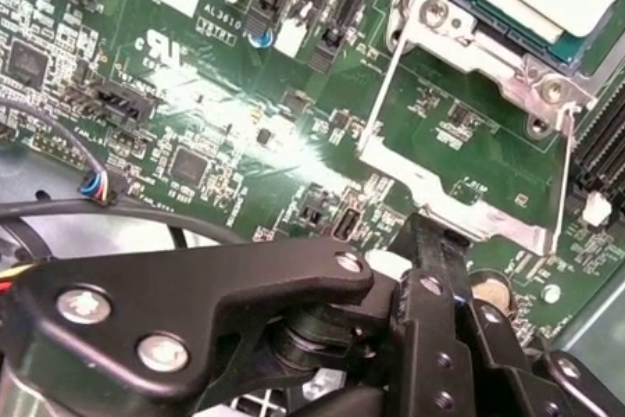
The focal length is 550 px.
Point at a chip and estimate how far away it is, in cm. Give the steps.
Pixel: (25, 66)
Endpoints: (21, 83), (33, 48)
Span in the image = sqrt((33 - 21)**2 + (83 - 48)**2) = 37 px
True span ~ 1.2 cm
Distance from the camera = focal length * true span / span in the image = 550 * 1.2 / 37 = 17.8 cm
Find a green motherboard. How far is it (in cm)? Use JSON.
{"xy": [236, 131], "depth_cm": 19.1}
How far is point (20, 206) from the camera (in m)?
0.184
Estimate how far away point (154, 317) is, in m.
0.073
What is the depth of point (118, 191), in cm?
20.0
